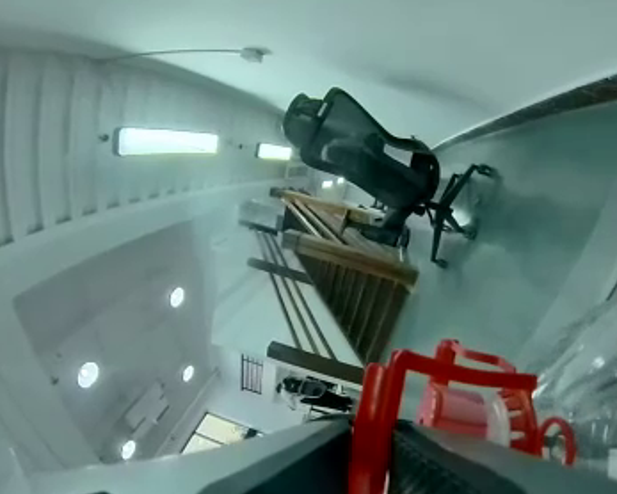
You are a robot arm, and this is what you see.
- What's the z-distance of the point at (150, 274) from the camera? No need to be exact.
- 603 cm
- Is the point at (457, 199) nearer the camera than the point at (411, 304) is? Yes or no?
- yes
- Is the point at (472, 254) nearer to the camera than the point at (173, 102), or the other way round?
- the point at (472, 254)
- Need the farther of the point at (178, 422) and the point at (395, 230) from the camera.
- the point at (178, 422)
- How far does the point at (178, 422) sit from the point at (472, 254)? No need to be exact.
- 988 cm
